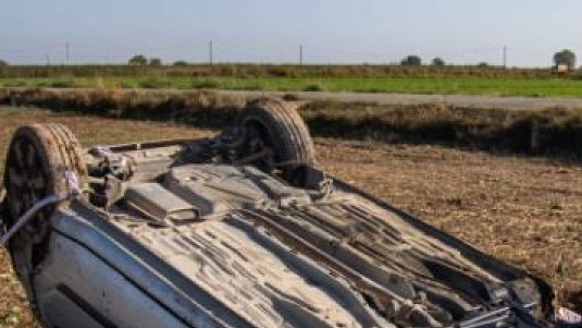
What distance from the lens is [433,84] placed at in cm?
3634

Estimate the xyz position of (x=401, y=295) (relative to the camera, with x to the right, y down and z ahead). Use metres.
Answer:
(0.54, 0.65, 4.05)

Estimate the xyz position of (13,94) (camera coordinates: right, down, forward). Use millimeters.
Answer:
(-9484, -2350, 31207)

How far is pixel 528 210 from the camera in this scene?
9.20 meters

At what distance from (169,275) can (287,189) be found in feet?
4.99

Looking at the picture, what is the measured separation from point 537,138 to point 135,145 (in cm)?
998

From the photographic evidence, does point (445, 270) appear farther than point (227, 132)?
No

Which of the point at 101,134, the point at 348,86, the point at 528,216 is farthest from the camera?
the point at 348,86

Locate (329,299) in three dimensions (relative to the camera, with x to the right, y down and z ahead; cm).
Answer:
(18, 64, 395)

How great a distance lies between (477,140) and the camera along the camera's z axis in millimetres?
15330

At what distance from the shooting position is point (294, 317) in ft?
12.2

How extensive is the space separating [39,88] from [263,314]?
30051 mm

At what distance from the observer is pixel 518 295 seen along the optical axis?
4.04 metres

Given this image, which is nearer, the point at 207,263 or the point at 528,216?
the point at 207,263

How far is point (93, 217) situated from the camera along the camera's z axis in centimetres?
443

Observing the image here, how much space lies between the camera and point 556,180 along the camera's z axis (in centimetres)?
1139

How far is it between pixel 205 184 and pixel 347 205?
34.2 inches

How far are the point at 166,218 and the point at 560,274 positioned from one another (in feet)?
11.5

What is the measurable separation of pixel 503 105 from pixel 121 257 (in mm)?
17284

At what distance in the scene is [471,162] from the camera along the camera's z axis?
13.5m

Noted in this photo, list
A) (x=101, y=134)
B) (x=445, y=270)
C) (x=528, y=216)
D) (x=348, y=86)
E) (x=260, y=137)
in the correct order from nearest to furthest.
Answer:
(x=445, y=270) → (x=260, y=137) → (x=528, y=216) → (x=101, y=134) → (x=348, y=86)

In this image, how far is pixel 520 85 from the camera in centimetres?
3392

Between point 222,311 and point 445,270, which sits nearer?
point 222,311
